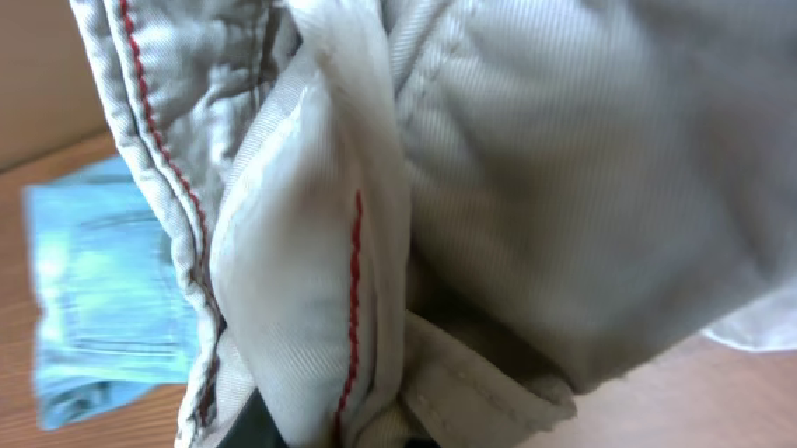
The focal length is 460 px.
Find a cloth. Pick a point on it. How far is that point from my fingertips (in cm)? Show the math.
Where the fingertips would meet: pixel (347, 377), depth ≈ 9.5 cm
Cloth: pixel (118, 328), depth ≈ 40.6 cm
Forward = object depth - fingertip depth = 40.6 - 9.5 = 31.1 cm
Right of the fingertips ≈ -20.9 cm
Down from the fingertips ≈ 6.6 cm
Total distance = √(forward² + right² + down²) = √(31.1² + (-20.9)² + 6.6²) = 38.0 cm
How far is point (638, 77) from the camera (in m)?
0.141
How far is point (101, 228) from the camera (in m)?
0.428
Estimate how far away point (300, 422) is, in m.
0.066
